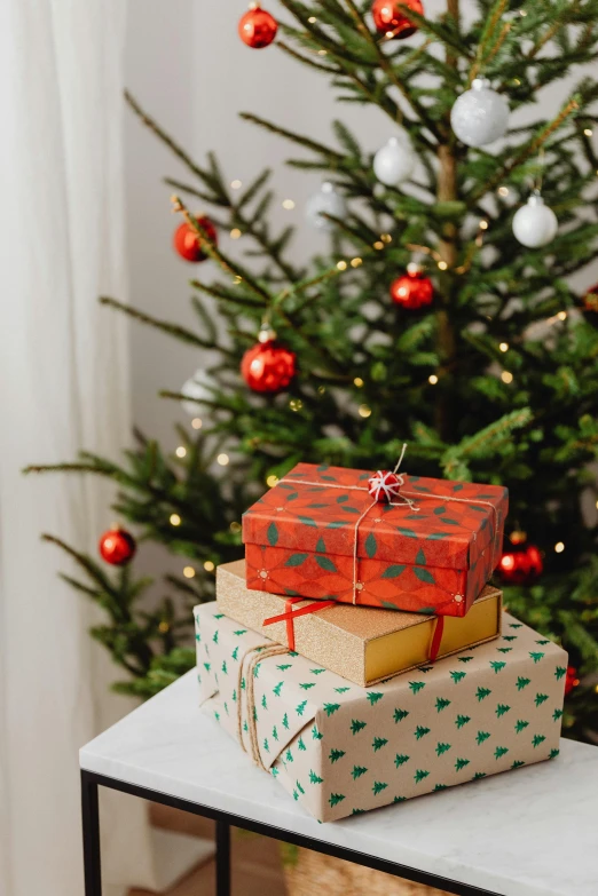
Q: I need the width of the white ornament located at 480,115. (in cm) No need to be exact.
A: 6 cm
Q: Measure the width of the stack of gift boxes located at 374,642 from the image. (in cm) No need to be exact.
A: 30 cm
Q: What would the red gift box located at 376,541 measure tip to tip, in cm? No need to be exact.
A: 22 cm
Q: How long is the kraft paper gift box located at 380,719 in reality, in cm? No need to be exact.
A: 29 cm
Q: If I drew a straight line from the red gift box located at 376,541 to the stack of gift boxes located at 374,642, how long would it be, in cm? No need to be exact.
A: 8 cm
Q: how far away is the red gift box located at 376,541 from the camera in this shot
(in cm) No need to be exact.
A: 117 cm
